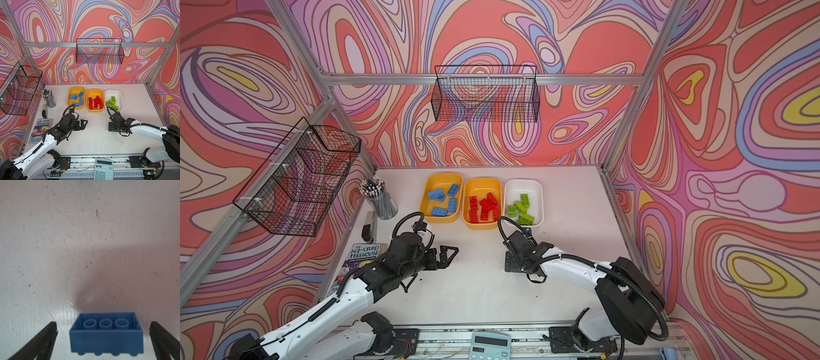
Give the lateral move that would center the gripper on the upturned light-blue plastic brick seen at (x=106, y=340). Right 0.005m.
